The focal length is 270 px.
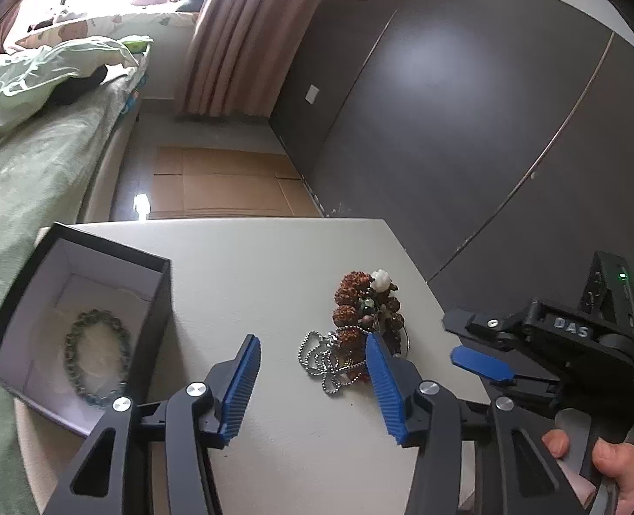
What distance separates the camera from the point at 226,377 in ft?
0.265

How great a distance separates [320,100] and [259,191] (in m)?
0.523

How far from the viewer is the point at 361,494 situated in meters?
0.137

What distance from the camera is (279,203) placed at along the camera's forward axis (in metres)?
1.075

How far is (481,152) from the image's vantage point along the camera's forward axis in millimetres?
541

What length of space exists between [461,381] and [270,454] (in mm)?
220

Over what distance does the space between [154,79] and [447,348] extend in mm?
1703

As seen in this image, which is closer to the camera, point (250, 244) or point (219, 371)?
point (219, 371)

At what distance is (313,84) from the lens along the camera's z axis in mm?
1126

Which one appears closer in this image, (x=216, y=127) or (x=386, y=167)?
(x=386, y=167)

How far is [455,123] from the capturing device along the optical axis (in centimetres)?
58.5

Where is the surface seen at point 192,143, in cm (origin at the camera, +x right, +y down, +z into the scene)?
(-61.6, -57.8, 113.9)

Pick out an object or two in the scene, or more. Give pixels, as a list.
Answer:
- bracelet [98, 359]

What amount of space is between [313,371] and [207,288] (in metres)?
0.110

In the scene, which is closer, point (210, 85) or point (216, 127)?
point (210, 85)

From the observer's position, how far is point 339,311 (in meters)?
0.206

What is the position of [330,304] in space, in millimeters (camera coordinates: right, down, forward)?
(13, 44, 251)

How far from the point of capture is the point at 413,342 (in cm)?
25.6
